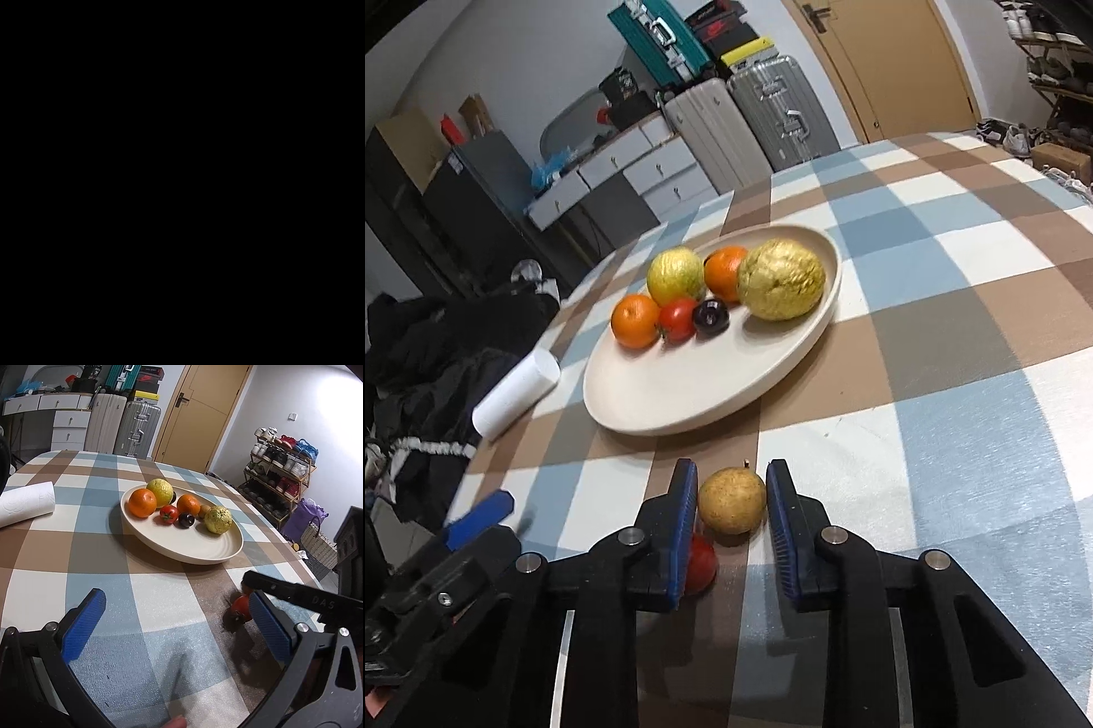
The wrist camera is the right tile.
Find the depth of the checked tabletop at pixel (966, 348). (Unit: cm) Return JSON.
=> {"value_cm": 15.1}
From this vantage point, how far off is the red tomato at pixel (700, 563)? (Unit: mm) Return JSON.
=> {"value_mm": 122}
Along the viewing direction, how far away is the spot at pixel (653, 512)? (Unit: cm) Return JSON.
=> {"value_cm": 9.0}
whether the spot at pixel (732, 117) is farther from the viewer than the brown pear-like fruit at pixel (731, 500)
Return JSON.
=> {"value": true}
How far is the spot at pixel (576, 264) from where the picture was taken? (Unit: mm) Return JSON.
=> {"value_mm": 2300}
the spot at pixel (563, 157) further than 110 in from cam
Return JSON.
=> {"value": false}
